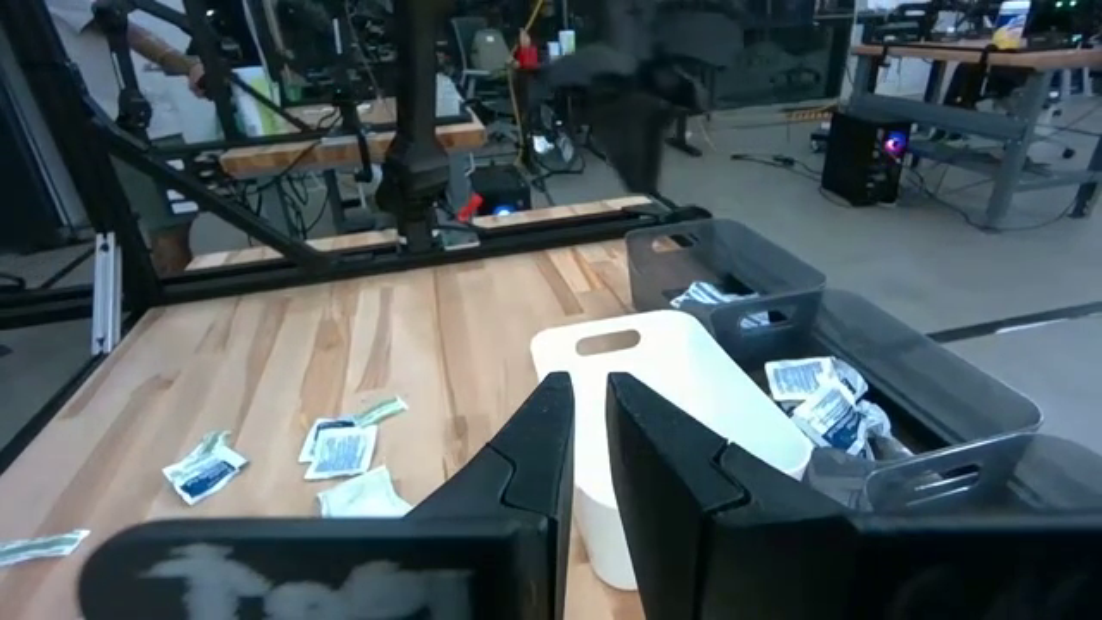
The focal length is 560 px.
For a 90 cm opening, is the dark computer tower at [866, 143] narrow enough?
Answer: yes
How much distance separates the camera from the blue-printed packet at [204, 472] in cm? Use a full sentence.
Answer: The blue-printed packet at [204, 472] sits 44 cm from the camera.
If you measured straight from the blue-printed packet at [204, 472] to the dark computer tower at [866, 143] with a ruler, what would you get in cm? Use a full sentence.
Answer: The segment joining the blue-printed packet at [204, 472] and the dark computer tower at [866, 143] has a length of 336 cm.
